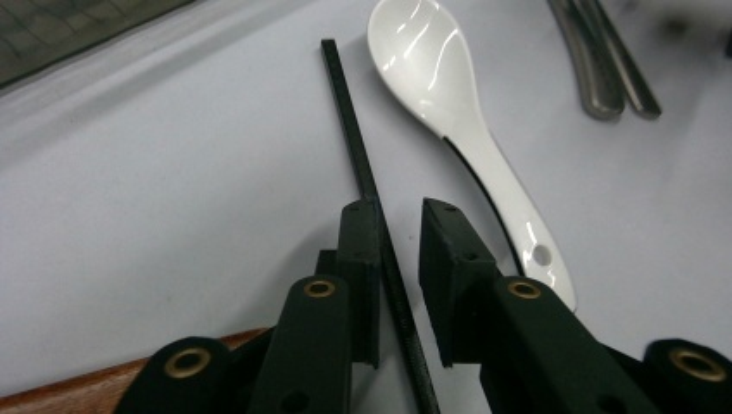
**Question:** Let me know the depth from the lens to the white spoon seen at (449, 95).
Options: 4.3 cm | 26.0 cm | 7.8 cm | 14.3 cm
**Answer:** 14.3 cm

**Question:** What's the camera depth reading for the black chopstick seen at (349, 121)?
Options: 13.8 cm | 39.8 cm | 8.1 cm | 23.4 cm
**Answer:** 13.8 cm

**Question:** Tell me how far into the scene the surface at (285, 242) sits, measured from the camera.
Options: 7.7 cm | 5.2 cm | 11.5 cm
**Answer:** 11.5 cm

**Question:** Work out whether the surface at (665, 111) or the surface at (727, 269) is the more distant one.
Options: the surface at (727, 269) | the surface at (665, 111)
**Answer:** the surface at (665, 111)

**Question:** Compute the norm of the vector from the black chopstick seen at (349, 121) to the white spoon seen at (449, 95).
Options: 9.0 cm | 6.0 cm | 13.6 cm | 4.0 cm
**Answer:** 4.0 cm

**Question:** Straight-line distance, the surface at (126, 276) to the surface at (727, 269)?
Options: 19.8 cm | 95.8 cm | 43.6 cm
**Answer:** 19.8 cm

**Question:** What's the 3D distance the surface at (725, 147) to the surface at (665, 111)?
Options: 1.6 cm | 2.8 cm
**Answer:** 2.8 cm

